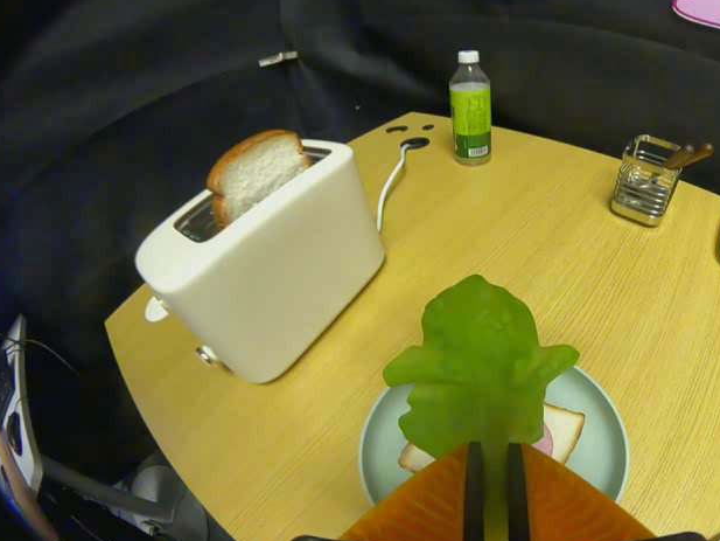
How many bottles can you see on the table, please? One bottle
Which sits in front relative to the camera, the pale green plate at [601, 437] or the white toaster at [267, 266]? pale green plate
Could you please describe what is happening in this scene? An orange gripper is holding a green leaf, which looks like lettuce, over a plate with bread and a pink slice on it. A white toaster with bread sticking out stands on the wooden table. A bottle with a green label and a metal holder are further back.
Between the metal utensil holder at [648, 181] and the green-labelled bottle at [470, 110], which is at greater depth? green-labelled bottle
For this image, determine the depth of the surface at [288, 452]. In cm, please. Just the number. 30.0
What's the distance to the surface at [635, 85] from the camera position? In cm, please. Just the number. 44.2
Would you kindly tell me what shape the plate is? The plate is round.
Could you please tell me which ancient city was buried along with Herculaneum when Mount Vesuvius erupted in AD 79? The ancient city of Pompeii was buried in that eruption.
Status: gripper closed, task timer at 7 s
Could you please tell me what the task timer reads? 7 s
